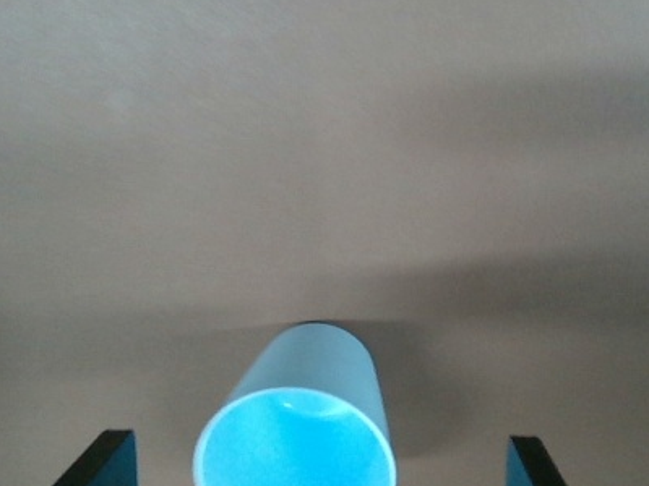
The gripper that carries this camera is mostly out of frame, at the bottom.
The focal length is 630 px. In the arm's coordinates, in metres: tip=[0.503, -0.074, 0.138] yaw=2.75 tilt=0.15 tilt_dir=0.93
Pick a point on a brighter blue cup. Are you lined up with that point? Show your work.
Brighter blue cup: at (294, 459)
Spot straight below the gripper: (352, 289)
Offset right in the image: about -0.027 m
Offset up in the image: about -0.072 m
Image right, in the arm's axes = (cos(yaw), sin(yaw)) = (cos(2.75), sin(2.75)) = (-0.924, 0.382)
Image up, in the arm's axes = (-sin(yaw), cos(yaw)) = (-0.382, -0.924)
Move = offset right * image right + offset up * image up = -0.027 * (-0.924, 0.382) + (-0.072) * (-0.382, -0.924) = (0.052, 0.056) m
Target = tip + move = (0.503, -0.074) + (0.052, 0.056) = (0.555, -0.018) m
Distance to move = sqrt(0.052^2 + 0.056^2) = 0.076 m
Lined up (within 0.02 m)? 0.076 >= 0.02, so no
